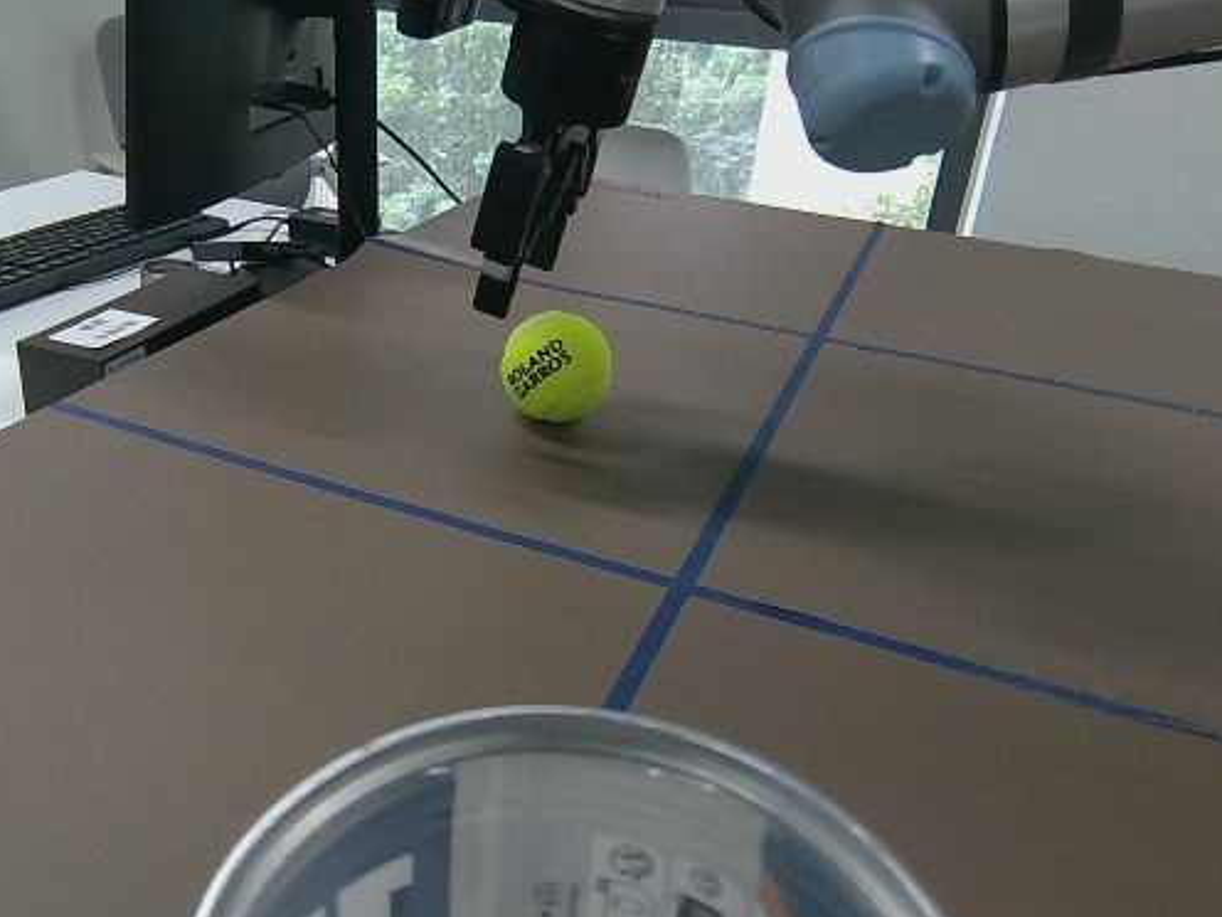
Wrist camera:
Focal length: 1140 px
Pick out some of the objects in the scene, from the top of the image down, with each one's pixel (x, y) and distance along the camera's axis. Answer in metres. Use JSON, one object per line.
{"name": "black box", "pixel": [55, 363], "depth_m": 0.872}
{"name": "yellow tennis ball", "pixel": [555, 366], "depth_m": 0.686}

